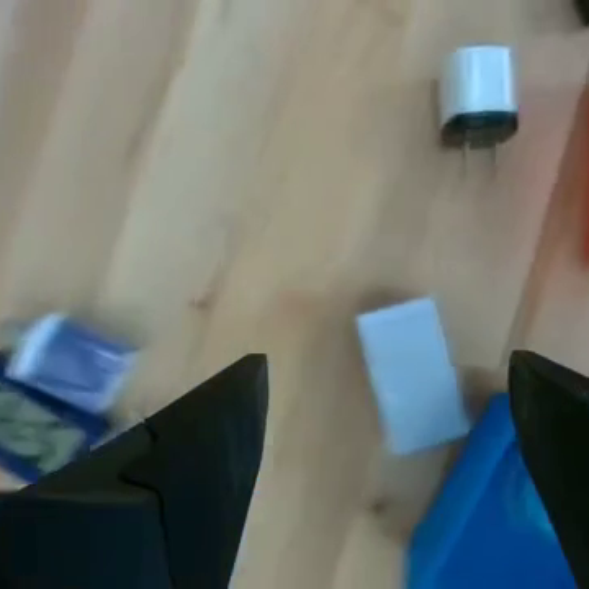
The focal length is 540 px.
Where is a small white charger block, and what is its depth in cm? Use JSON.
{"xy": [411, 370], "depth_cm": 22.8}
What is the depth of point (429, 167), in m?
0.243
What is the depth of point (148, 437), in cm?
7.0
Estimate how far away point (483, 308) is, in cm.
24.5
